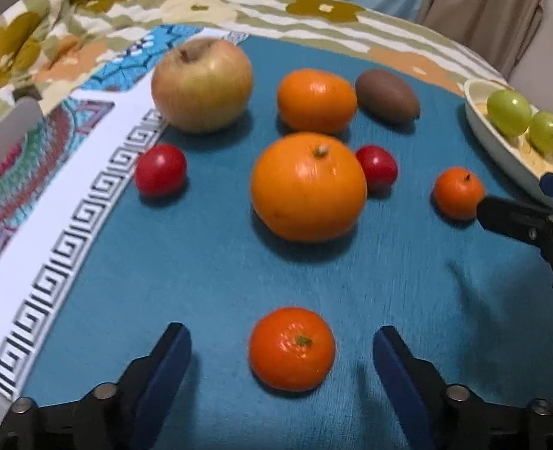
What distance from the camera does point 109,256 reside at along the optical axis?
0.158 metres

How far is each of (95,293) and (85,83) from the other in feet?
0.764

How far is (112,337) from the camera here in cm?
13.2

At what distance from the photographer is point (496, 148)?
0.227 meters

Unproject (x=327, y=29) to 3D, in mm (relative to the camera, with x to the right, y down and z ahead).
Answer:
(152, -605, 831)

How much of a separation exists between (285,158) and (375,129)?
0.135m

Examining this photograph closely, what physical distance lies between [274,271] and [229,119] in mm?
110

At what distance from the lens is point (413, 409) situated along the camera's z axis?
0.071 metres

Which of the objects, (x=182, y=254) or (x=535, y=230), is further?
(x=182, y=254)

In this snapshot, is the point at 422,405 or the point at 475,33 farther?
the point at 475,33

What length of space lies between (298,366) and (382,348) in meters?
0.033

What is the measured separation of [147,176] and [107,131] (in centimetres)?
9.1

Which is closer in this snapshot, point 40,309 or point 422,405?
point 422,405

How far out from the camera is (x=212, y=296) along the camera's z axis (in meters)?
0.152

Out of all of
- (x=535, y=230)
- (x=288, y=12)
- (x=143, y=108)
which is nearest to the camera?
(x=535, y=230)

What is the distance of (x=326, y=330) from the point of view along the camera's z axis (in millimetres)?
123

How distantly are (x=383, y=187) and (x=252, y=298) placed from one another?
0.356 feet

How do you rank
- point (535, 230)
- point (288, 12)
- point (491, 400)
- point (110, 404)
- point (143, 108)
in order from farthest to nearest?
point (288, 12) → point (143, 108) → point (491, 400) → point (535, 230) → point (110, 404)

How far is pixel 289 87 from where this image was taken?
204 millimetres

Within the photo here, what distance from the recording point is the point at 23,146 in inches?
7.62

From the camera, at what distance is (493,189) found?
0.228 metres

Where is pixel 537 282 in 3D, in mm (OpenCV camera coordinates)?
(200, 40, 177)

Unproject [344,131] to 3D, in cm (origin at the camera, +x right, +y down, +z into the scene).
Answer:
(5.4, -7.5, 24.0)
